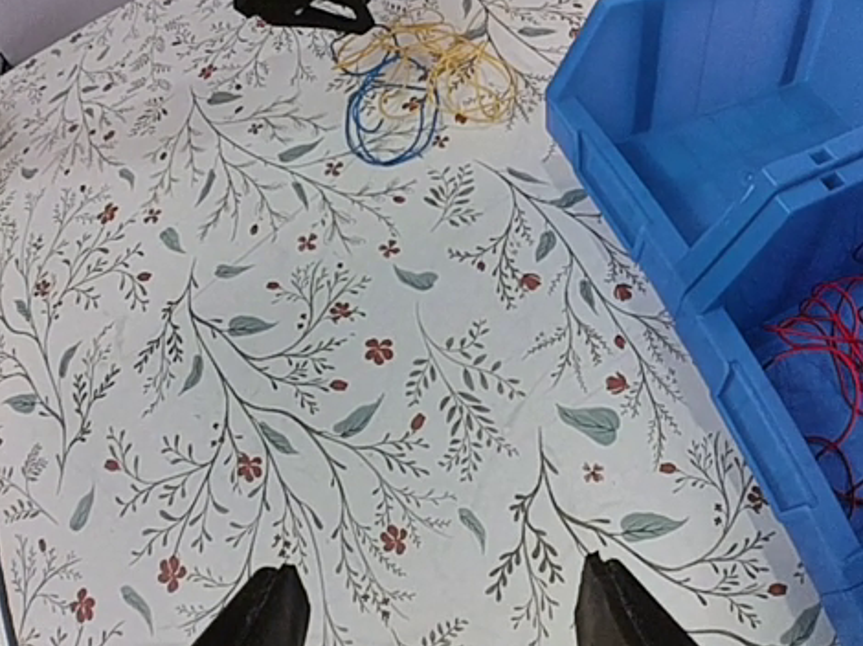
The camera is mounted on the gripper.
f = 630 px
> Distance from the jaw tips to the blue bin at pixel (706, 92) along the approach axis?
13.2 in ahead.
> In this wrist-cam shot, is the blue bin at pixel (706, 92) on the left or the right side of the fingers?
The blue bin at pixel (706, 92)? right.
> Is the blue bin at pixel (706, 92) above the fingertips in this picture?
Yes.
